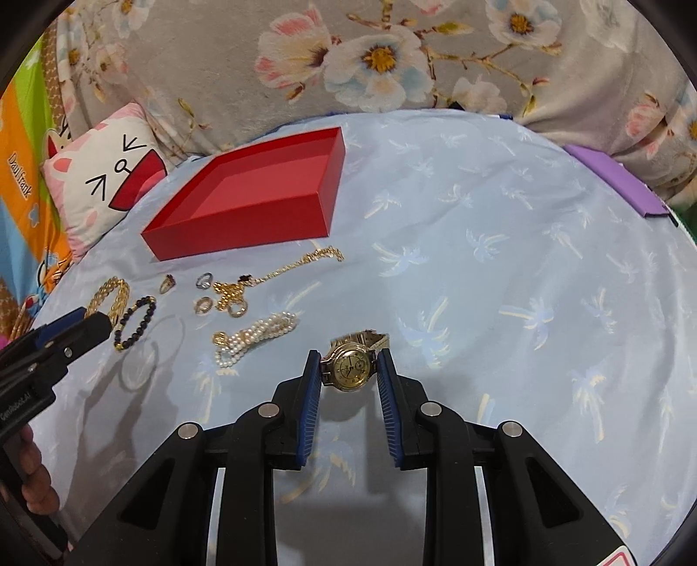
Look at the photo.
[request] What is the direct line distance between pixel 235,289 and the shallow red cardboard box at 244,227? Answer in cm. Round it.
[reply] 7 centimetres
[request] Distance, pixel 456,436 to pixel 234,203? Answer in cm. Round it.
[reply] 39 centimetres
[request] depth of pixel 350,194
Answer in cm. Round it.
[reply] 31 centimetres
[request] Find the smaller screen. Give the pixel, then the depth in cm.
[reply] Not found
[request] Point to a glossy pale blue bedsheet.
[reply] 500,261
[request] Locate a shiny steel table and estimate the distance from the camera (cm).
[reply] No shiny steel table in view
[request] Pick the farther one: pixel 558,230 or the gold wristwatch.
[reply] Pixel 558,230
